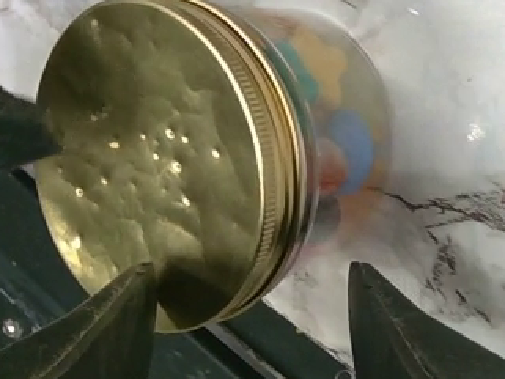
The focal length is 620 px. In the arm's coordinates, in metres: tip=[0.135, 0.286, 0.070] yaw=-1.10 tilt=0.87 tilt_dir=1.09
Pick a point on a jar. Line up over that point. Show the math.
Jar: at (221, 132)
Where the gripper would land: (251, 279)
Error right in the image ≈ 0.001 m
Error up in the image ≈ 0.037 m
Image right, in the arm's axes = (cos(yaw), sin(yaw)) = (cos(-1.10), sin(-1.10)) = (0.454, -0.891)
Image up, in the arm's axes = (-sin(yaw), cos(yaw)) = (0.891, 0.454)
Move = error right · image right + error up · image up = 0.001 · (0.454, -0.891) + 0.037 · (0.891, 0.454) = (0.033, 0.016) m
Target = tip + move = (0.135, 0.286) + (0.033, 0.016) = (0.168, 0.302) m
Length of the move = √(0.033² + 0.016²) = 0.037 m
Lined up already (within 0.02 m)? 0.037 ≥ 0.02, so no
